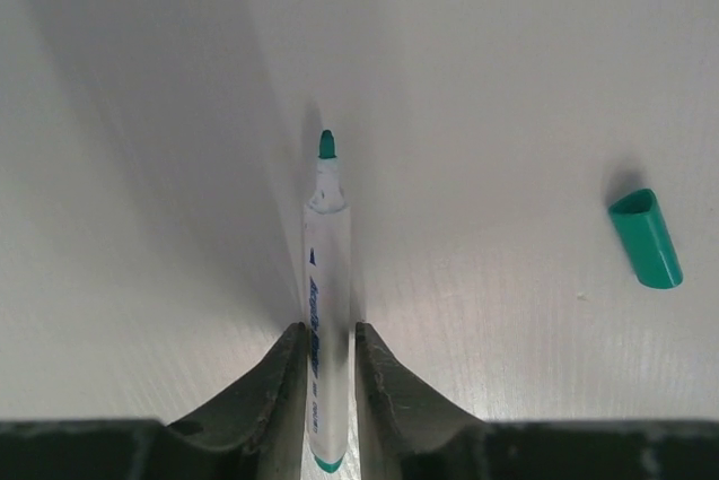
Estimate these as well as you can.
depth of the teal pen cap near x=645, y=238
(in inches) No need to be exact. 5 inches, roughly.
How far from the camera would you say the white pen near x=327, y=260 is? (in inches) No need to be exact. Depth: 5 inches.
